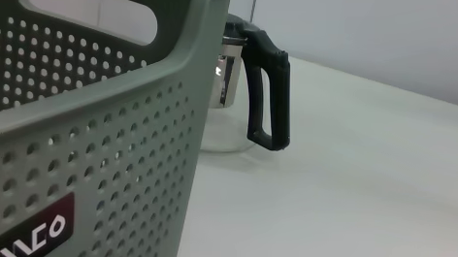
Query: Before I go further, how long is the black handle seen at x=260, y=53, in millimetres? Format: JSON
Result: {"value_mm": 107}
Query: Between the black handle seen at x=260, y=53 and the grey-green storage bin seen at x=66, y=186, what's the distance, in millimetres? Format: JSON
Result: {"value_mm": 322}
